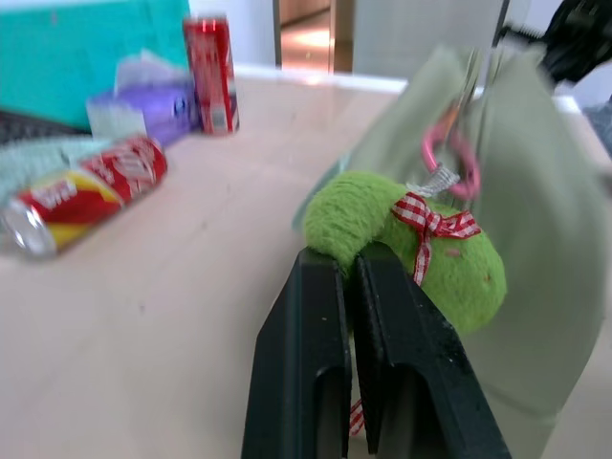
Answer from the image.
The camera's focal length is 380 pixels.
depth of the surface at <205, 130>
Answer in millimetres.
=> 493
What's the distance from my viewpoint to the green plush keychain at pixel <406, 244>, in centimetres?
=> 9.9
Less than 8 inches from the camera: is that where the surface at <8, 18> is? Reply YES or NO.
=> NO
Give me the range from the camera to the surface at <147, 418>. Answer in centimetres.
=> 20.0
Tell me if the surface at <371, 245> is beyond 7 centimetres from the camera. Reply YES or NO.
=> YES
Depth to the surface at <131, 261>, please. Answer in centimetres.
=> 30.2
